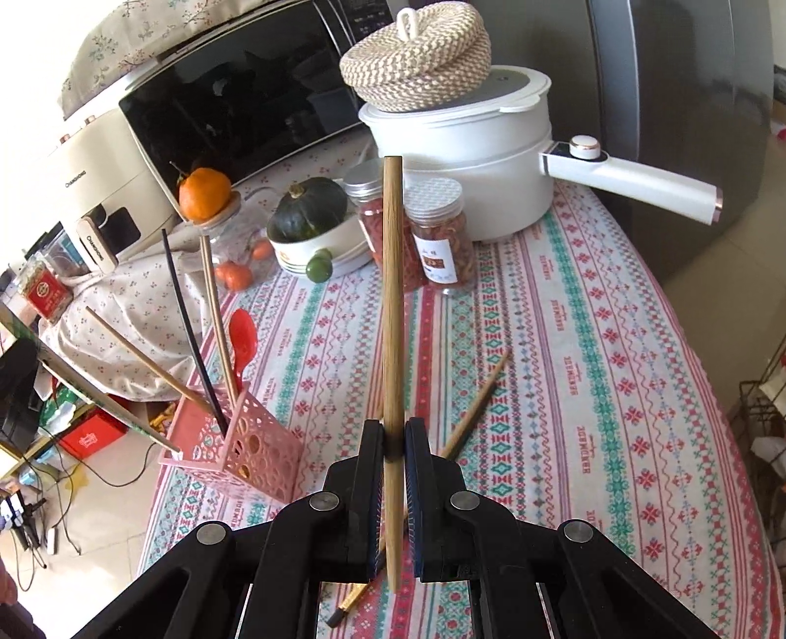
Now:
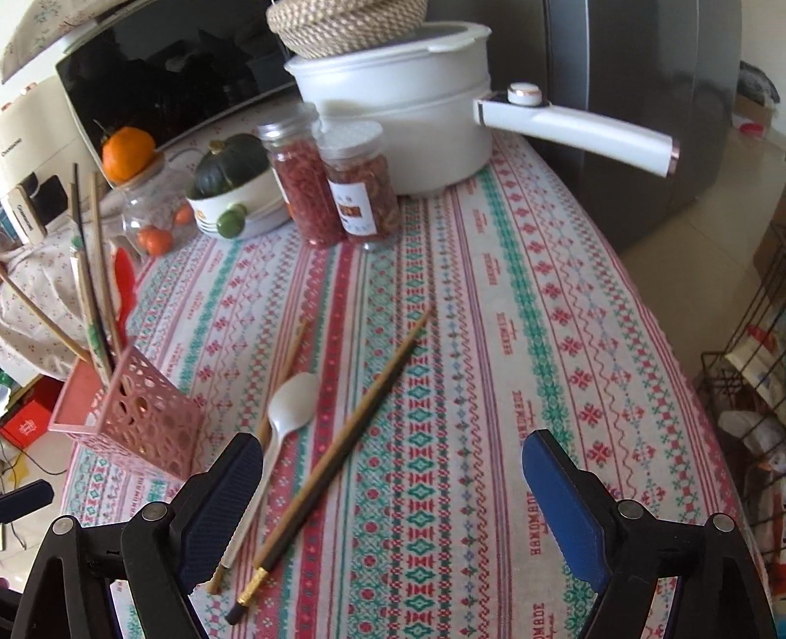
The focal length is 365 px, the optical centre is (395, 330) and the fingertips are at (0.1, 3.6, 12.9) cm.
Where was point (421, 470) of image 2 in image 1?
[502, 494]
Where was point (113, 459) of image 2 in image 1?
[215, 485]
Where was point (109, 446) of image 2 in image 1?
[223, 477]
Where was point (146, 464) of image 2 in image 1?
[255, 491]
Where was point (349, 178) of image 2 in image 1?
[433, 234]
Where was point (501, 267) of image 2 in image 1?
[567, 313]
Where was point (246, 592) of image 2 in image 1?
[348, 599]
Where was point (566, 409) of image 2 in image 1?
[621, 442]
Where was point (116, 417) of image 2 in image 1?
[235, 455]
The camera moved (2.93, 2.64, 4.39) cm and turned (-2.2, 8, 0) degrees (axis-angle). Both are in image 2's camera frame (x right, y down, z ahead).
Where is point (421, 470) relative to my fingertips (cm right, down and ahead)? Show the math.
In image 1: (502, 494)
Lens distortion: too large to triangulate
Depth by eye ~ 21.8 cm
Right of the camera ~ 1.6 cm
Down from the camera ~ 8.9 cm
Offset = (right, down, depth) - fingertips = (1.6, 8.9, 21.8) - (0.1, 3.6, 12.9) = (1.5, 5.3, 8.9) cm
If I closed now, would that point be between the fingertips? no
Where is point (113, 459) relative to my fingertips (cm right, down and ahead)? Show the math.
In image 1: (215, 485)
Lens distortion: too large to triangulate
Depth by eye ~ 20.8 cm
Right of the camera ~ -22.1 cm
Down from the camera ~ 10.1 cm
Offset = (right, down, depth) - fingertips = (-22.1, 10.1, 20.8) - (0.1, 3.6, 12.9) = (-22.2, 6.5, 7.9) cm
If I closed now, would that point be between the fingertips? no
